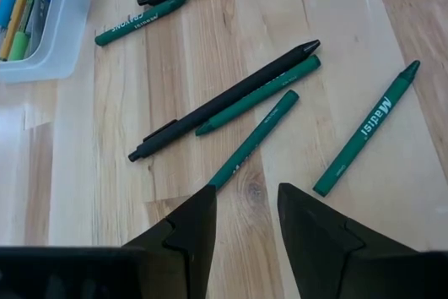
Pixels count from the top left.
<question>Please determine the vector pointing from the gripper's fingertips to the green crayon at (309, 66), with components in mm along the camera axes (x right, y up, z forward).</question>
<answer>40, 68, 52</answer>
